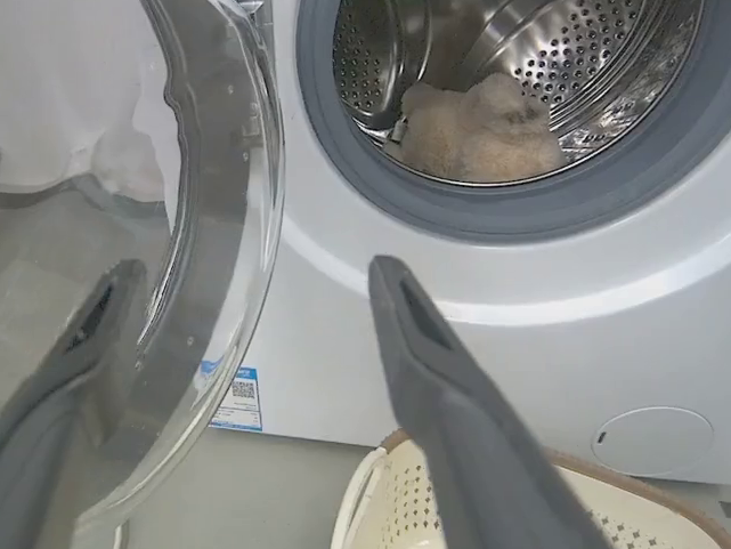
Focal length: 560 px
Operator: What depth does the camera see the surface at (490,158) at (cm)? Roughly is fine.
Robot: 64 centimetres.
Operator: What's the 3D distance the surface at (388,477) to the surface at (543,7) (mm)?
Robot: 613 millimetres.
